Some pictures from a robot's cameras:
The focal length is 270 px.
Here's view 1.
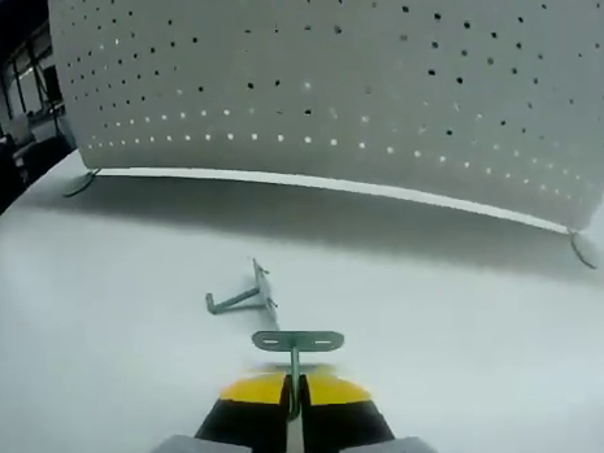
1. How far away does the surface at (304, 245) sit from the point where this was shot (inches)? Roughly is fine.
8 inches.
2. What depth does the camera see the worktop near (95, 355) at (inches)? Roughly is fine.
5 inches.
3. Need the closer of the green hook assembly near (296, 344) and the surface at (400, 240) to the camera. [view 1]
The green hook assembly near (296, 344).
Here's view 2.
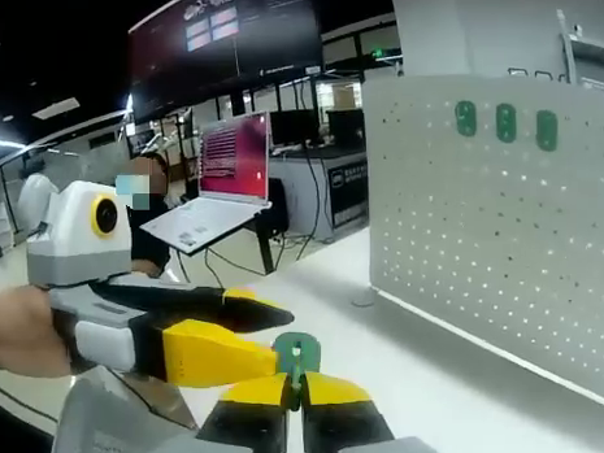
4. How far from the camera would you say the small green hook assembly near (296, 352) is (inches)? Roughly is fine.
5 inches.
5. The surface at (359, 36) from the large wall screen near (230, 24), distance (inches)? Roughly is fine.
147 inches.
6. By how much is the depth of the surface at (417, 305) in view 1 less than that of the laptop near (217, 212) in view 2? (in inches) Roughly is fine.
22 inches.
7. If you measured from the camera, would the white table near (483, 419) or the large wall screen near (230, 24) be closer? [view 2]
The white table.
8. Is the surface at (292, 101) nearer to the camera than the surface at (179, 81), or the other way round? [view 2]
The surface at (179, 81).
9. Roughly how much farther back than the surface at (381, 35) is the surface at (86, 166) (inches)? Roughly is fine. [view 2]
45 inches.
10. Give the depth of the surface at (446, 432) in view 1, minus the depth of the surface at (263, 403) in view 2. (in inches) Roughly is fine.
1 inch.
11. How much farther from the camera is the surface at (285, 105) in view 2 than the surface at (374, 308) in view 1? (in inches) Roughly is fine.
187 inches.
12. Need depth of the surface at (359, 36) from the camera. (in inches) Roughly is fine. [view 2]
129 inches.
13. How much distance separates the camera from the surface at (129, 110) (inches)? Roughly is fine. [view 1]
10 inches.
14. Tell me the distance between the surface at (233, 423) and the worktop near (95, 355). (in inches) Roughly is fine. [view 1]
5 inches.
